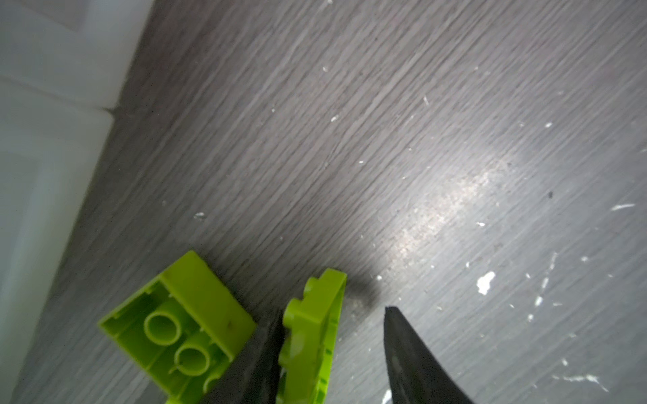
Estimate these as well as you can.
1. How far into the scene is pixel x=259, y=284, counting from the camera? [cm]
10.4 centimeters
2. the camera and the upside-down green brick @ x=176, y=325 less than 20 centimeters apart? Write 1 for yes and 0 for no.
1
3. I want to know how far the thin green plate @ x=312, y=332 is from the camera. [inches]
2.8 inches
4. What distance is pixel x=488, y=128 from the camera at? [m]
0.091 meters
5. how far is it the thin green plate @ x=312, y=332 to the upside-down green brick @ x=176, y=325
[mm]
55 millimeters
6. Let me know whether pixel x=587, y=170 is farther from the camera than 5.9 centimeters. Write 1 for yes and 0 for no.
1
